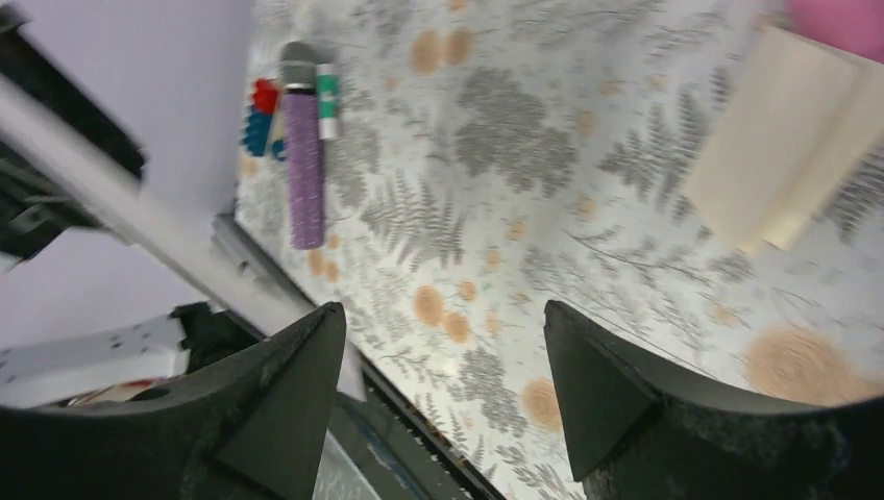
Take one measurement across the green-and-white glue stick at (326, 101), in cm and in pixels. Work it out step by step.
Physical size ~ 8.4 cm
Endpoints: (326, 64), (327, 138)
Apparent size = sqrt((327 - 326)**2 + (138 - 64)**2) = 74 px
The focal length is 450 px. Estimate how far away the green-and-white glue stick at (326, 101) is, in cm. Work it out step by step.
Depth = focal length * physical size / apparent size = 450 * 8.4 / 74 = 51.1 cm
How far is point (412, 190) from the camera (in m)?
0.45
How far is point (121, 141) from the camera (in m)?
0.27
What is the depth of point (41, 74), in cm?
23.4
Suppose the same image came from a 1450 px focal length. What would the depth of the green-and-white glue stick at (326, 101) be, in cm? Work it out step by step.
Depth = focal length * physical size / apparent size = 1450 * 8.4 / 74 = 164.6 cm
